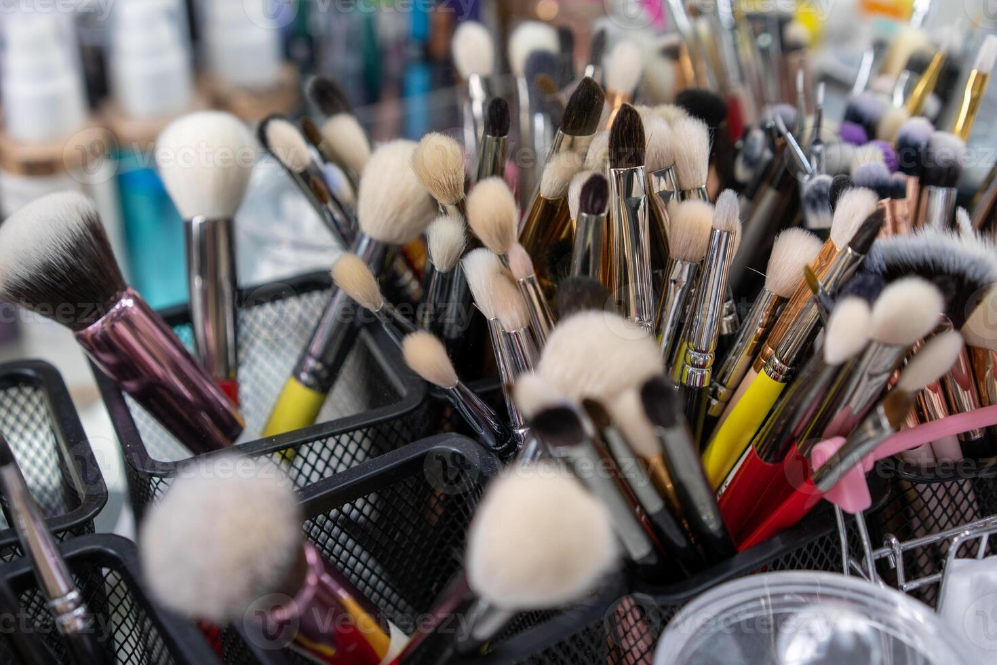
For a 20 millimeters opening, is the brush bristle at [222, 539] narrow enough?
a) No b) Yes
a) No
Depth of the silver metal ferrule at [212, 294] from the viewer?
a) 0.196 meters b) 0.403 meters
b) 0.403 meters
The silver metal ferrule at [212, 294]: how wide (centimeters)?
1.4 centimeters.
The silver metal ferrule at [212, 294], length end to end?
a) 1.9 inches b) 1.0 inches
a) 1.9 inches
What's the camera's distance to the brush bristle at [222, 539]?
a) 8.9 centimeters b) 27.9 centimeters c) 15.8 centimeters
b) 27.9 centimeters
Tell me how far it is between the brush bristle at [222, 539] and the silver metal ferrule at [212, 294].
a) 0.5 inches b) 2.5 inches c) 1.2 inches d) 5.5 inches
d) 5.5 inches
